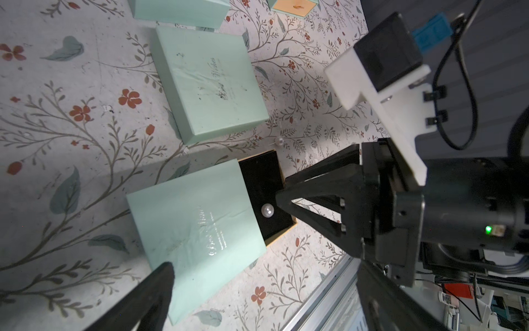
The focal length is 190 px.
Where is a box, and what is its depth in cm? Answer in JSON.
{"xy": [202, 64], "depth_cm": 17.5}
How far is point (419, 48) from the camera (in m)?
0.101
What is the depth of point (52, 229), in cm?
12.7
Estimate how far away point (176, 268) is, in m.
0.136
